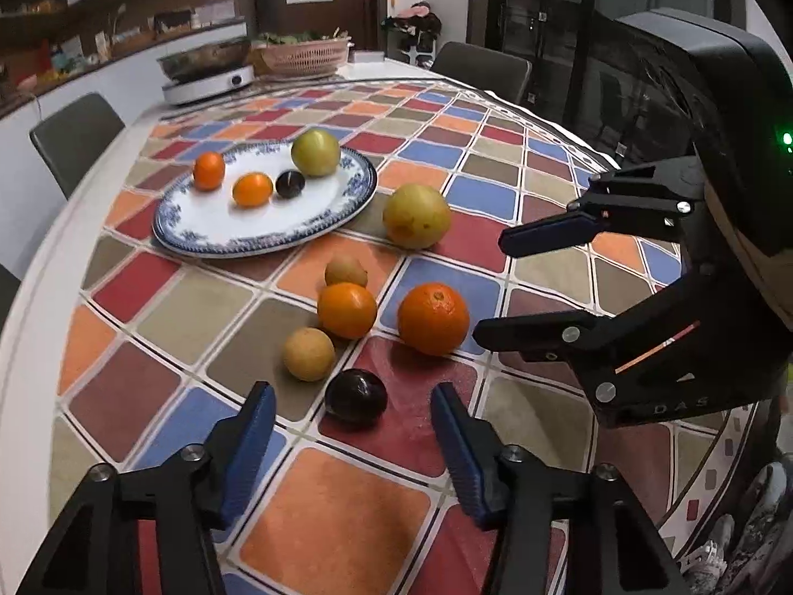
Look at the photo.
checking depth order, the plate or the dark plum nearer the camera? The dark plum.
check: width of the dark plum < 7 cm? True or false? True.
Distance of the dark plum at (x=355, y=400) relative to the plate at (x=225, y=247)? 16 cm.
